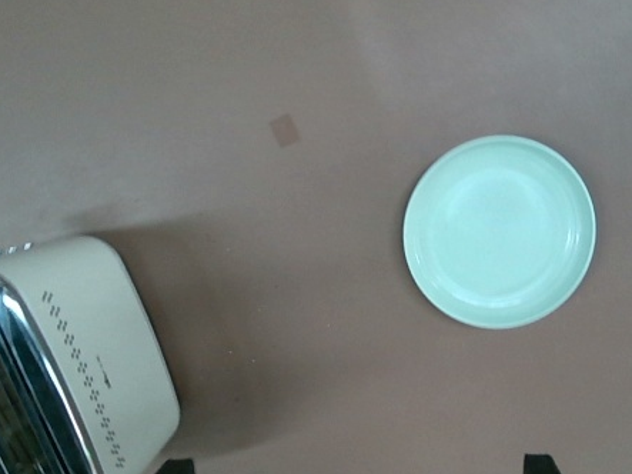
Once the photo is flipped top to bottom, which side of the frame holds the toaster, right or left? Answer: left
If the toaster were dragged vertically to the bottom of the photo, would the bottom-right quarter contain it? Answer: no
